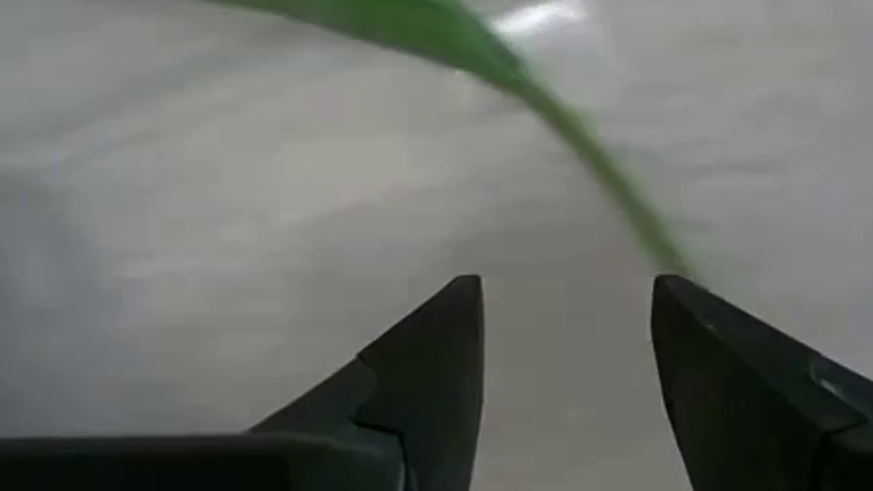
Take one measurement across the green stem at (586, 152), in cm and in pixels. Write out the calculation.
True span ≈ 5.9 cm
Opposite edges: (526, 79), (689, 276)
Span in the image = sqrt((689 - 526)^2 + (276 - 79)^2) = 256 px
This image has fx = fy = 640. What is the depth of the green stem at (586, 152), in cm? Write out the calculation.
Distance = focal length * true span / span in the image = 640 * 5.9 / 256 = 14.8 cm
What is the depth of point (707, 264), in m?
0.149
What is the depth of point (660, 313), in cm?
10.2
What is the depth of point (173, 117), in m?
0.145
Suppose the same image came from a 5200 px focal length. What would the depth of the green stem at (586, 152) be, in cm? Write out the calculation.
Distance = focal length * true span / span in the image = 5200 * 5.9 / 256 = 119.8 cm
